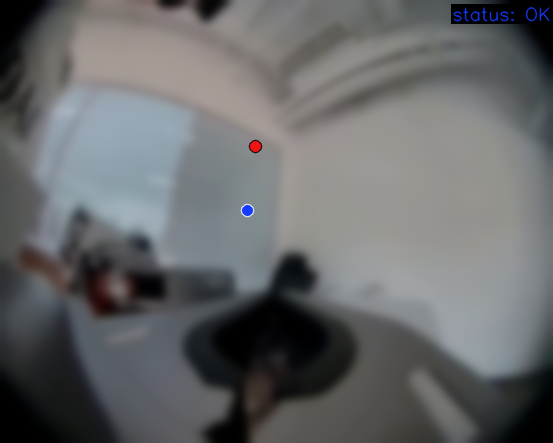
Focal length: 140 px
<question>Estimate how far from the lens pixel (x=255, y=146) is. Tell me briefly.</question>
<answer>About 1549 mm.</answer>
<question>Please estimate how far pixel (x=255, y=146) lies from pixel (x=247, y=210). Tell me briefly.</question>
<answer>The distance is about 786 mm.</answer>
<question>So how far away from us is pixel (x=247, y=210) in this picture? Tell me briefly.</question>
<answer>The depth is 1462 mm.</answer>
